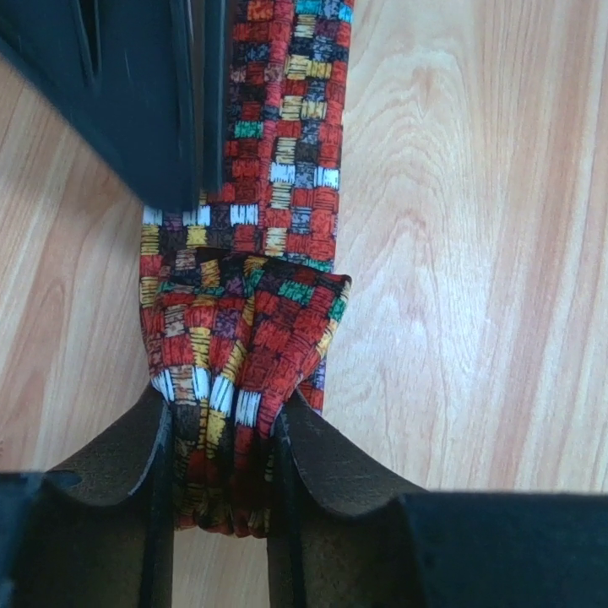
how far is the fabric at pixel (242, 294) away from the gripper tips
1.4in
